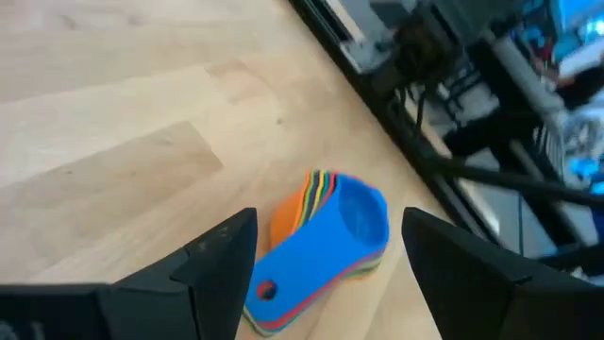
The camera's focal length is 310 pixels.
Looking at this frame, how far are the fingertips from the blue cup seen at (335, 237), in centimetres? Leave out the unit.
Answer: 8.6
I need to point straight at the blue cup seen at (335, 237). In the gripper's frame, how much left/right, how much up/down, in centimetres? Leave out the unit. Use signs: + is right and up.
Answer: (0.9, -4.8)
